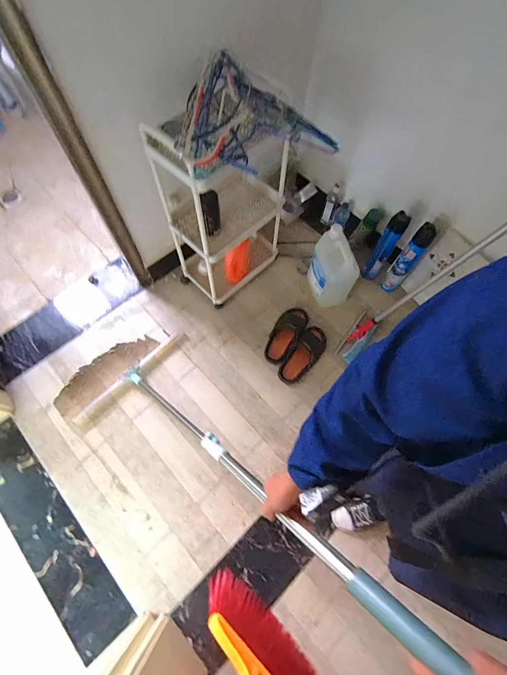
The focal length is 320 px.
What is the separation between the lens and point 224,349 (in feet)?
4.036

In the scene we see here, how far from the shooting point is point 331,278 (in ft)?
3.771

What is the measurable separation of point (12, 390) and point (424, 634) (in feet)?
4.352

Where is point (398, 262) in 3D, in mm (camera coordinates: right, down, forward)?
(539, -278, 1190)

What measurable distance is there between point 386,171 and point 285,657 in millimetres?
1531

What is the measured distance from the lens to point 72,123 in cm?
71.7

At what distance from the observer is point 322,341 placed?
1206 mm

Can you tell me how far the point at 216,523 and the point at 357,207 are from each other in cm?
128.5

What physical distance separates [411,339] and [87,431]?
1124mm

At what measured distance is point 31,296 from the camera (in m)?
1.324

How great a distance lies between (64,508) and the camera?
3.310 feet

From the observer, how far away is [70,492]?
1.022 meters

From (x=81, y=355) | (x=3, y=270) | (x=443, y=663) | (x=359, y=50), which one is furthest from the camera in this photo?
(x=3, y=270)

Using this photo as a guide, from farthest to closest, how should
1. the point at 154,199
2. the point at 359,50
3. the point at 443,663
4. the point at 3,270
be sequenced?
1. the point at 3,270
2. the point at 154,199
3. the point at 359,50
4. the point at 443,663

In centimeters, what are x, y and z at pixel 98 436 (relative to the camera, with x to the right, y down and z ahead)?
(-52.6, 33.8, 108.8)

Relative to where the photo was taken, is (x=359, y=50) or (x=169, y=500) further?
(x=169, y=500)

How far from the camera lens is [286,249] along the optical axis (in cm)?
135.0

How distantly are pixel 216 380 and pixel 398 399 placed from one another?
0.951 metres

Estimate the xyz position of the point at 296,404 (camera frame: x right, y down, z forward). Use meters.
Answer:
(0.154, 0.240, 1.140)

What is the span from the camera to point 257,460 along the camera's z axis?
1.077 meters

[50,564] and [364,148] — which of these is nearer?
[50,564]

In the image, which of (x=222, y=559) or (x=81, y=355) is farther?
(x=81, y=355)

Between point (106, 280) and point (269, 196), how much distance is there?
755mm
